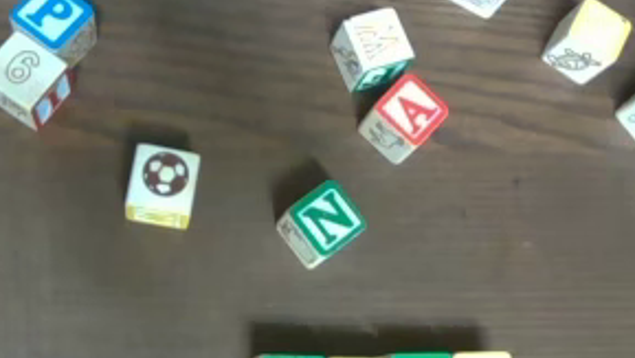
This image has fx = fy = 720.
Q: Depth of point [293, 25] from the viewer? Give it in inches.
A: 15.7in
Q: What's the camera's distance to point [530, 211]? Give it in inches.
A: 15.7in
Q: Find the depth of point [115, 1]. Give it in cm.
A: 37.9cm
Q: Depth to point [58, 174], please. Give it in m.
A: 0.344m
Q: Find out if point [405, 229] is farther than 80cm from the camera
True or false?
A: False
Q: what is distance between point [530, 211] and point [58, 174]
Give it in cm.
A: 25.1cm
